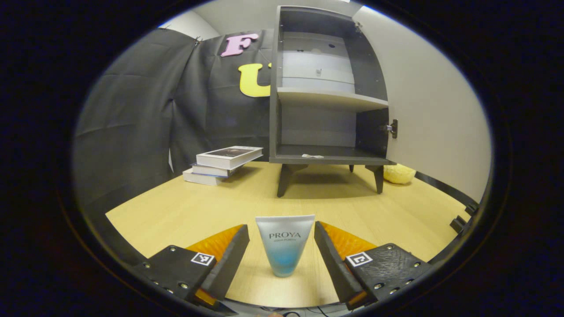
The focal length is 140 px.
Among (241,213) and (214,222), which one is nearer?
(214,222)

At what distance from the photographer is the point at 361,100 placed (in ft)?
1.068

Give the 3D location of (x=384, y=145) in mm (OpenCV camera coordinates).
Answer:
(342, -55, 375)

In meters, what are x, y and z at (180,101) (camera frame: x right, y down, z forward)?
(-0.729, -0.490, 0.740)

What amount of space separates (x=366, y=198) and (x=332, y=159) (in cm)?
20.7

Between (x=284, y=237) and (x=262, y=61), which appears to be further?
(x=262, y=61)

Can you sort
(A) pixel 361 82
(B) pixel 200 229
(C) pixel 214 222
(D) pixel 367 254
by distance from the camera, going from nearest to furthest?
(D) pixel 367 254 → (B) pixel 200 229 → (C) pixel 214 222 → (A) pixel 361 82

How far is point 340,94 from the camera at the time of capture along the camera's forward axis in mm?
318

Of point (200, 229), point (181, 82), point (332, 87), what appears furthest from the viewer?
point (181, 82)

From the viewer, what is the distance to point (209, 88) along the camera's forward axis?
77.2 cm

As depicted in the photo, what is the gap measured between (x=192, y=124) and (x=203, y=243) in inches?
38.97

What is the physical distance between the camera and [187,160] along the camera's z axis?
88.5cm

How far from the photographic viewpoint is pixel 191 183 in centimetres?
49.2

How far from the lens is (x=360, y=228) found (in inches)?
10.10

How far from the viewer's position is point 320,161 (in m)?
0.369

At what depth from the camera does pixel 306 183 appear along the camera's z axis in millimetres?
529

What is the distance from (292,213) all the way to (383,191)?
0.372 meters

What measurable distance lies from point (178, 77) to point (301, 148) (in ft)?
3.624

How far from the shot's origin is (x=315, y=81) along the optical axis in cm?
57.0

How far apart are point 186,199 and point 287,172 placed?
0.348 metres

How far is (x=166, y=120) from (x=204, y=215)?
0.856 meters

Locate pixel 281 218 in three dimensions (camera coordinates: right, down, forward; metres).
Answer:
(0.001, 0.061, 0.119)
